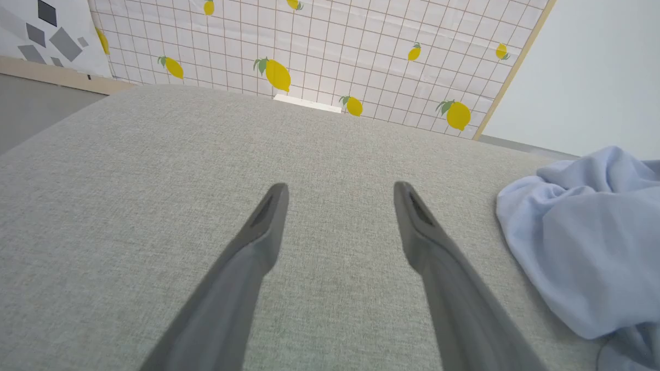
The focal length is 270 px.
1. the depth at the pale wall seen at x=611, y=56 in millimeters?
approximately 837 mm
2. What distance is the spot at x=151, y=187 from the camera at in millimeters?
approximately 199 mm
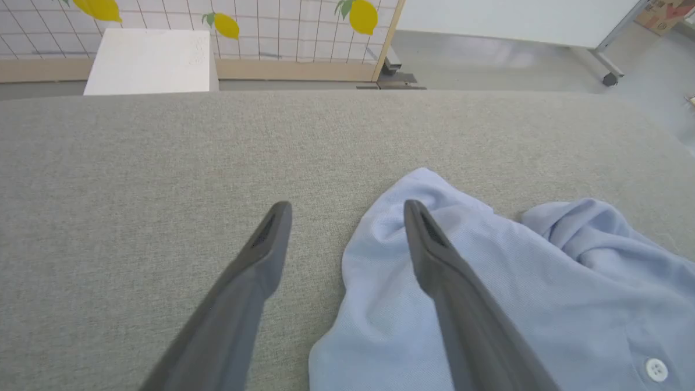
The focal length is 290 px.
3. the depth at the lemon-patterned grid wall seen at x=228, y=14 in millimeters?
approximately 619 mm
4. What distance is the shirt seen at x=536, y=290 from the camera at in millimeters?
approximately 151 mm
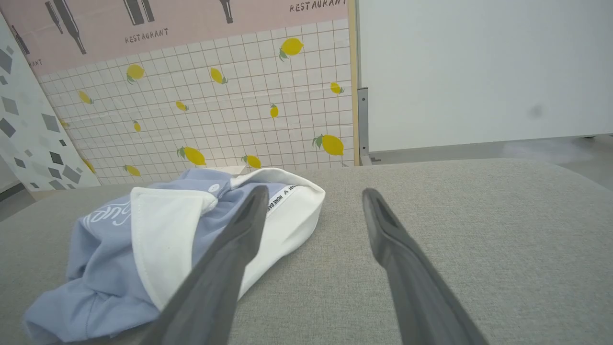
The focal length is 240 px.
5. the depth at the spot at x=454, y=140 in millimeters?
approximately 1049 mm
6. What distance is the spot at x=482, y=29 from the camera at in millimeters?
approximately 841 mm
